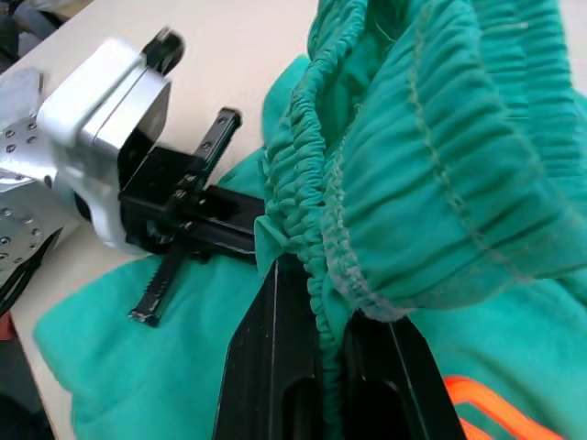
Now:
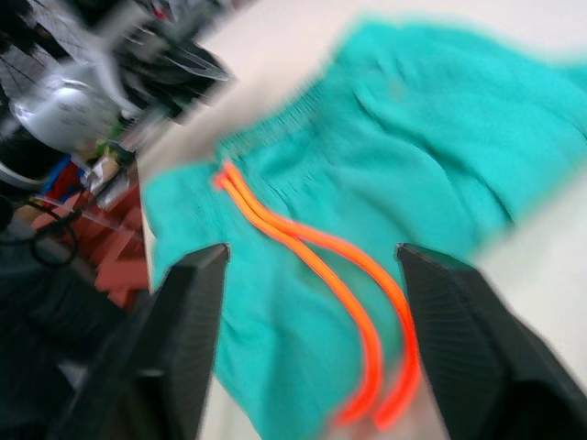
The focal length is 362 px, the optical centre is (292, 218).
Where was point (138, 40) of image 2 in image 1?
out of view
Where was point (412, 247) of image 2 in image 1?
on the gripper
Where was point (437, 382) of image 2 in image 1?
on the gripper
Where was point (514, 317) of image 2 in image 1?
on the gripper
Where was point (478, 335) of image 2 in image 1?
on the gripper
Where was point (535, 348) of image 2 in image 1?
on the gripper
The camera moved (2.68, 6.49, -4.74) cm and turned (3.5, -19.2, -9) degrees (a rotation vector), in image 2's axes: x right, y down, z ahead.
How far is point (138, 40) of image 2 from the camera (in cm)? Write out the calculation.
Match in image 1: out of view, so can't triangulate
Depth: about 22.5 cm
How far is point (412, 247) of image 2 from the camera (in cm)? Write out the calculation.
Match in image 1: it moves with the camera, so can't triangulate
Depth: about 10.1 cm
